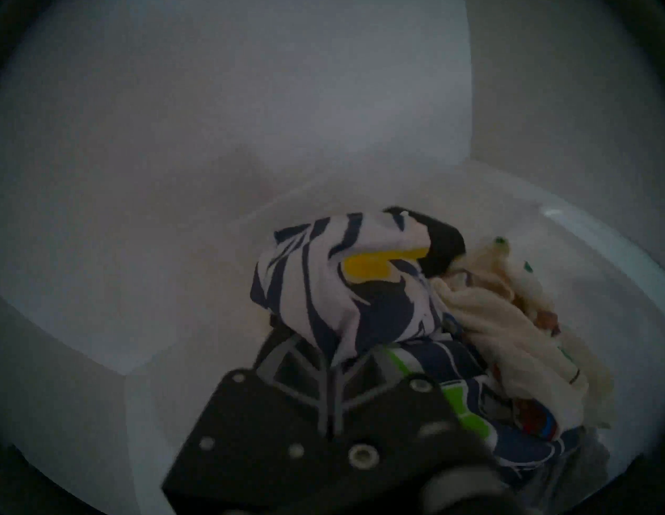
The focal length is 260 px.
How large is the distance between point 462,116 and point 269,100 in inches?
17.79

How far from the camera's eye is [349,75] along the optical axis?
1.226 feet

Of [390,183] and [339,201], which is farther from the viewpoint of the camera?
[390,183]

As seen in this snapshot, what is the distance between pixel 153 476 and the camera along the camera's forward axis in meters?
0.320

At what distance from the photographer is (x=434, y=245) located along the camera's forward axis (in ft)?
0.807

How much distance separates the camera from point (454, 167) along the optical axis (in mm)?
576

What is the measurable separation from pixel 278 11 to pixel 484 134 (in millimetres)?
497

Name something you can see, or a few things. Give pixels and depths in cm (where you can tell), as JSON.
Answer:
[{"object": "garment", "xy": [342, 288]}, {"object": "cream cloth", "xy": [506, 324], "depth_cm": 18.2}]

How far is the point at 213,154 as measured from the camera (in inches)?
13.55

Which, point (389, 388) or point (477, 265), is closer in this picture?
point (389, 388)

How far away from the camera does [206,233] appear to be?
1.337 feet

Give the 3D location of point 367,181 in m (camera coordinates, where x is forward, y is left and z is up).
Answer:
(0.521, -0.073, 0.156)

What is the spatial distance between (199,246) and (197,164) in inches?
5.46

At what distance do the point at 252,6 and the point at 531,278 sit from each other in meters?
0.423

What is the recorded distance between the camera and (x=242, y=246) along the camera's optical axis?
0.456m

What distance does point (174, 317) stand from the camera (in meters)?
0.467

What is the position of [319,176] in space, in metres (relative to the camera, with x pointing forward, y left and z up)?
(0.456, 0.023, 0.145)

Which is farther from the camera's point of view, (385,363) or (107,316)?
(107,316)
